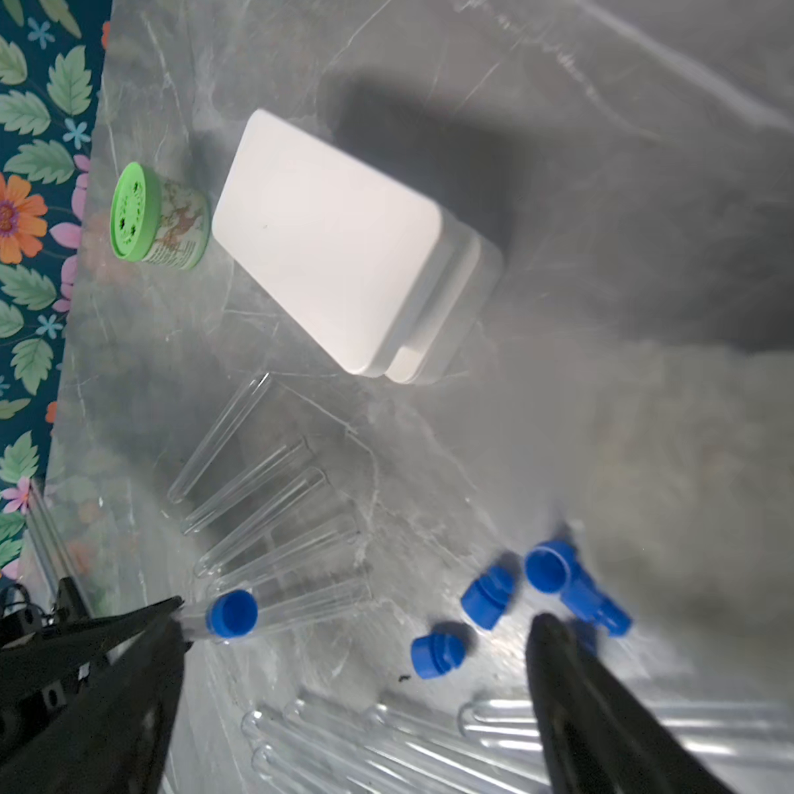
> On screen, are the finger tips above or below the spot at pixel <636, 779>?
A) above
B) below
A
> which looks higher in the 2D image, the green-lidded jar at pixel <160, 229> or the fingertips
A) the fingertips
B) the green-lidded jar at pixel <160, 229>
B
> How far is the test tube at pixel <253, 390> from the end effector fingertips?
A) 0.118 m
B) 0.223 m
B
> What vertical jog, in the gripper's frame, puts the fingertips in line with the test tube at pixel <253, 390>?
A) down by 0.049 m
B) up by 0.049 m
A
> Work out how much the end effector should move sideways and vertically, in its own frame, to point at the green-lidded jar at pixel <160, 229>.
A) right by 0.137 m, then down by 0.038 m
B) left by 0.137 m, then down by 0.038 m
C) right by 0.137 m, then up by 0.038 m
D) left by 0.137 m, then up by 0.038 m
D
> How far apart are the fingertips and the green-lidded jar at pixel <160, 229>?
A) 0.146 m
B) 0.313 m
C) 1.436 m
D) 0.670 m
B
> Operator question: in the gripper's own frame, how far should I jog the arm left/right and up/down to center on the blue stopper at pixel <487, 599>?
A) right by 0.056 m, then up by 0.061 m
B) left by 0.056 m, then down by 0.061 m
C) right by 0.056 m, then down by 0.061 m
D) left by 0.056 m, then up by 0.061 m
C
